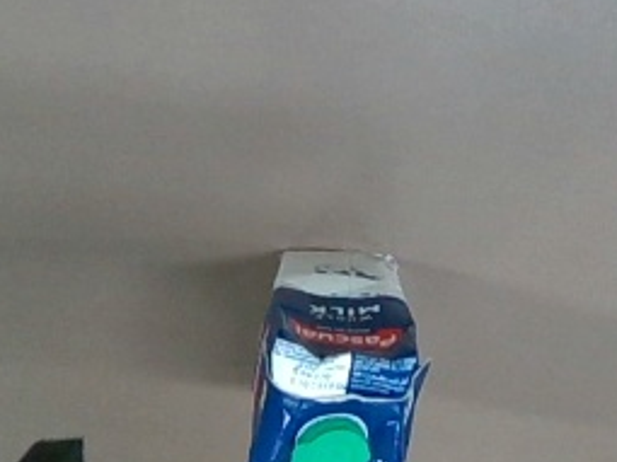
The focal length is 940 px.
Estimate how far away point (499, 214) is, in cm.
61.1
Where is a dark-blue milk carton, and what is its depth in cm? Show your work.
Pixel: (339, 371)
Opposite edges: (261, 358), (421, 379)
Size in pixels = sqrt((421 - 261)**2 + (379 - 358)**2) = 161 px
Physical size ~ 7.2 cm
Distance = focal length * physical size / size in pixels = 940 * 7.2 / 161 = 42.0 cm
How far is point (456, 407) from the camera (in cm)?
62.4
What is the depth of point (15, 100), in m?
0.585
